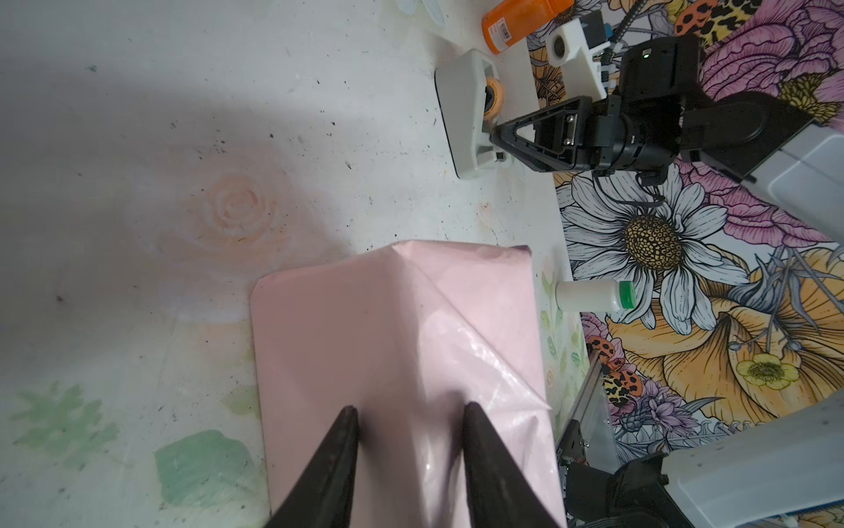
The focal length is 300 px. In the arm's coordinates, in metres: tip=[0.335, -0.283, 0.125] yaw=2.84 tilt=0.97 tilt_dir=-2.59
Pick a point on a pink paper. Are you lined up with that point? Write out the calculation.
Pink paper: pixel (365, 329)
Where the gripper would land if lowered vertically: (408, 425)
Gap right in the image ≈ -0.015 m
Gap up in the image ≈ 0.028 m
Image right, in the arm's axes = (cos(yaw), sin(yaw)) = (cos(2.84), sin(2.84)) = (-0.955, 0.297)
Image up, in the arm's axes = (-sin(yaw), cos(yaw)) = (-0.297, -0.955)
Move = gap right · image right + gap up · image up = -0.015 · (-0.955, 0.297) + 0.028 · (-0.297, -0.955) = (0.006, -0.031) m
New position = tip + move = (0.335, -0.283) + (0.006, -0.031) = (0.341, -0.314) m
Length of the move = √(0.006² + (-0.031)²) = 0.032 m
Lined up (within 0.02 m)? 0.032 ≥ 0.02, so no
